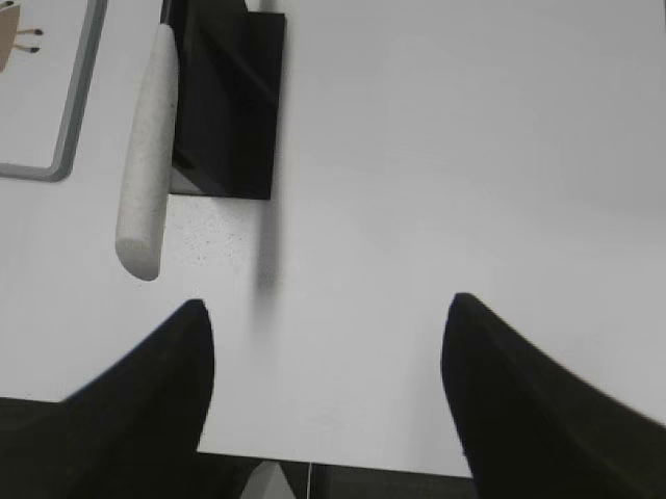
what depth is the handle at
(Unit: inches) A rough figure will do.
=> 10
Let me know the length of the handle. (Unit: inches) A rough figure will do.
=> 5
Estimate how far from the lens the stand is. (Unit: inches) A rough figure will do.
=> 15
